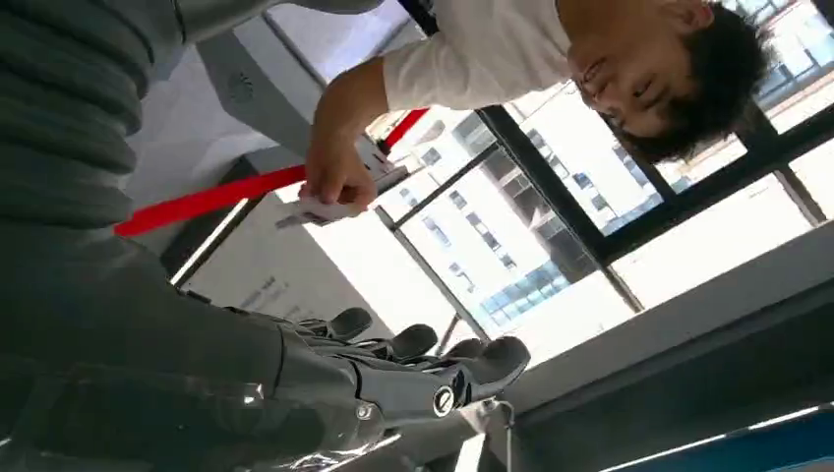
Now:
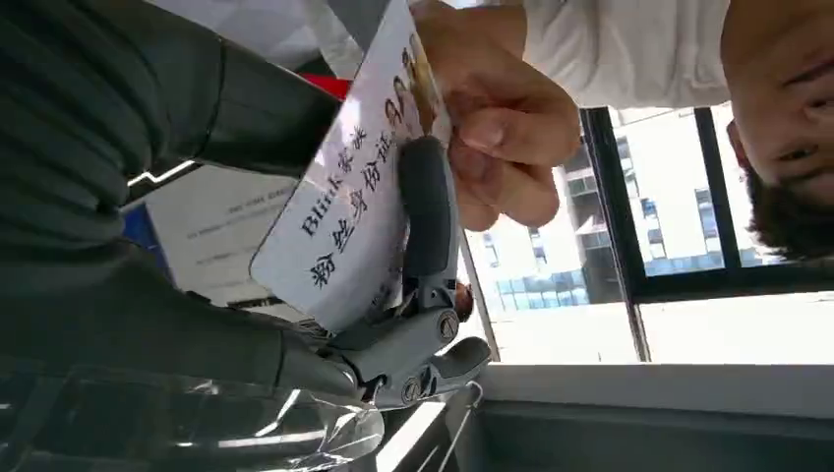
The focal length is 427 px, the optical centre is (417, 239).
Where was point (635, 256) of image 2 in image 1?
[588, 224]
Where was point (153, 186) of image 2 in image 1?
hidden
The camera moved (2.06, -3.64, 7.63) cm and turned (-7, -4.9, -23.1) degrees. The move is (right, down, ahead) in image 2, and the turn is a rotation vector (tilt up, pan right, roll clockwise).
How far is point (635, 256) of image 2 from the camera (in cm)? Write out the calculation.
Match in image 1: (588, 224)
Lens distortion: small
Without the rotation = (588, 224) rotated by (7, 4.9, 23.1) degrees = (634, 250)
Parallax in y = 250 - 256 = -6 px, too small to triangulate
Depth ~ 344.1 cm
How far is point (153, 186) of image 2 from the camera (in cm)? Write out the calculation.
Match in image 1: hidden, so can't triangulate
Depth ~ 459.0 cm
